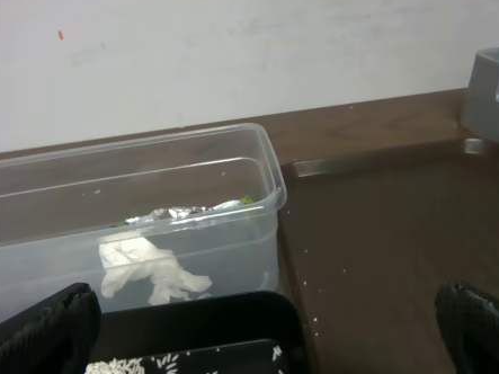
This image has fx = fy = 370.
Prompt: How far left or right should I steer the arm to line up with the white tissue at column 135, row 261 in meters? No need to be exact. Positive means right.
Response: -0.08

Prompt: Under 0.7 m from my fingertips to the brown tray at column 409, row 217? Yes or no?
Response: Yes

Prompt: Robot self-check: advance 0.2 m in gripper direction; still short of the white tissue at column 135, row 261? Yes or no?
Response: No

